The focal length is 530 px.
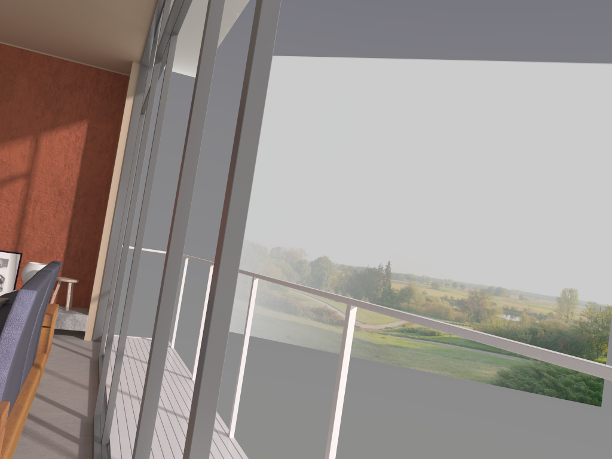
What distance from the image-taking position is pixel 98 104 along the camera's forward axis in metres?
6.40

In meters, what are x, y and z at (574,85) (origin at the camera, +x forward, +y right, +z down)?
(20.39, 10.31, -5.55)

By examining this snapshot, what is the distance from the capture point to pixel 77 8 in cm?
479

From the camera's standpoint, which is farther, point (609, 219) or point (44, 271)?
point (609, 219)

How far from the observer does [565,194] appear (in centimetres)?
2008

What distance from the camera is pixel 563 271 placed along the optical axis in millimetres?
19802

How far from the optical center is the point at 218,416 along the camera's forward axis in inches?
141

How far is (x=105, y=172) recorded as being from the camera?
6427mm

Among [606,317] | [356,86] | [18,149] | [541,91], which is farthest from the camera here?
[356,86]

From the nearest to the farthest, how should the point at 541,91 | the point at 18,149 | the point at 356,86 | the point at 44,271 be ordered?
the point at 44,271 < the point at 18,149 < the point at 541,91 < the point at 356,86

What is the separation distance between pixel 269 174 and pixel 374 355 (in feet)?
29.8

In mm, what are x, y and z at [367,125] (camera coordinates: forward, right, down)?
(22688, 2622, -4439)

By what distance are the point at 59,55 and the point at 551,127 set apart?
19.0 metres

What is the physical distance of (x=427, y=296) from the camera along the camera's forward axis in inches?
835

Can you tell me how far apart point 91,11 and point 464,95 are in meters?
19.1

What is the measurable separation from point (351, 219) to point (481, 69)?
803 cm

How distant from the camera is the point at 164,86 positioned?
3.00 m

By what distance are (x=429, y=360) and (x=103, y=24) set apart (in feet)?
61.2

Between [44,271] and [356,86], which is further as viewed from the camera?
[356,86]

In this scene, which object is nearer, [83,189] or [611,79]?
[83,189]

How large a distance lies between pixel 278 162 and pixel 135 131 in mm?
17883

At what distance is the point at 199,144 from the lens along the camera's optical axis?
136cm

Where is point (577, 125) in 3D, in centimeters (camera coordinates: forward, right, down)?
(2020, 1033, -395)
